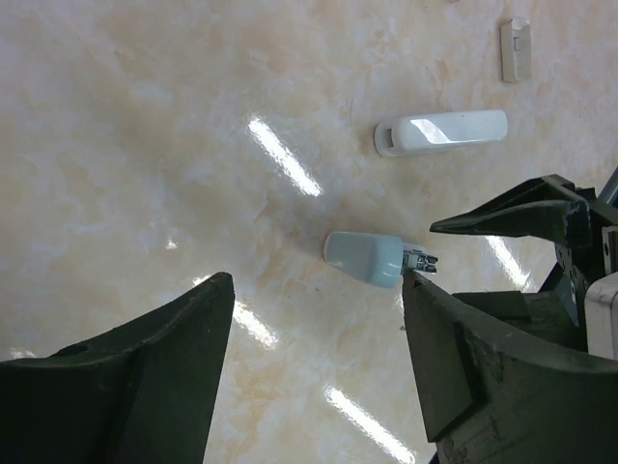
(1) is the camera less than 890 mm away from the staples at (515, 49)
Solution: yes
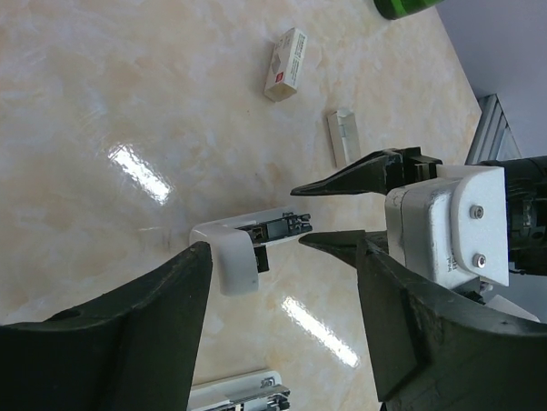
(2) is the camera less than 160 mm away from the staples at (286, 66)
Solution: no
